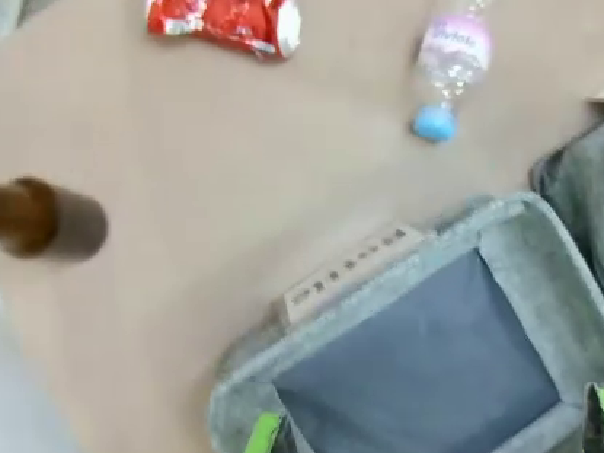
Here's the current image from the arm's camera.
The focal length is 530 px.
Query: From this vantage point, how far off is the surface at (422, 431)? Answer in a sentence.
Result: From the lens, the surface at (422, 431) is about 41.0cm away.
Query: What is the depth separation between the surface at (60, 190) and the surface at (566, 405), the farther of the two? Answer in a sentence.
Result: How much farther the surface at (566, 405) is than the surface at (60, 190) from the camera: 6.2cm.
Query: Can you tell me whether the surface at (269, 337) or the surface at (485, 16) is closer to the camera? Answer in a sentence.
Result: Comparing the surface at (269, 337) with the surface at (485, 16), the nearer to the camera is the surface at (269, 337).
Query: What's the distance from my viewpoint to the surface at (542, 444)? Answer in a sentence.
Result: From the lens, the surface at (542, 444) is about 40.2cm away.
Query: Find the depth of the surface at (99, 61). Answer in a sentence.
Result: The distance between the lens and the surface at (99, 61) is 43.8cm.
Query: How much is the distance from the surface at (485, 16) to the surface at (422, 431)? Answer in a sentence.
Result: The distance of the surface at (485, 16) from the surface at (422, 431) is about 38.1cm.
